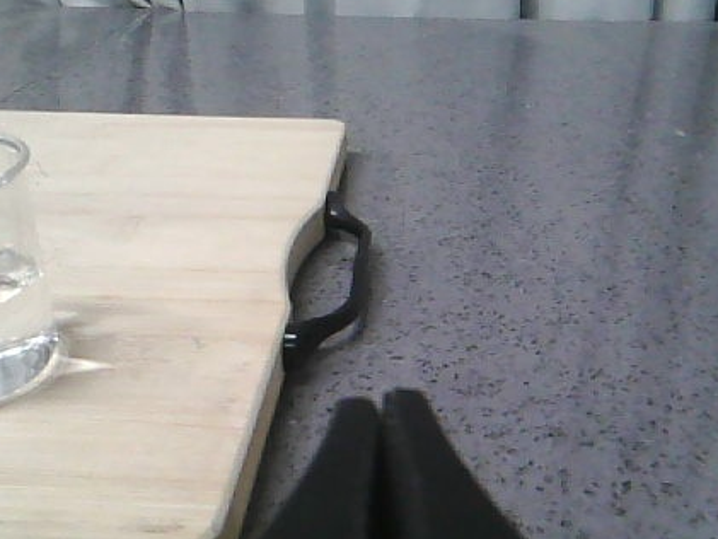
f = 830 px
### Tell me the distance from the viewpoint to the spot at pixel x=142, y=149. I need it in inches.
Approx. 15.2 inches.

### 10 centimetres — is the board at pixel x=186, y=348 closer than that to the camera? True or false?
False.

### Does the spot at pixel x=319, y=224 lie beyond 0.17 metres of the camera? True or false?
True.

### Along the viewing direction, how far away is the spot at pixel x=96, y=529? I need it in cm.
Approx. 18.6 centimetres.

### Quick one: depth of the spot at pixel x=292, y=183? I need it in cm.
Approx. 35.1 centimetres.

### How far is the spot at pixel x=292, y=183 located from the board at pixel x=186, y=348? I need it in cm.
Approx. 12.3 centimetres.

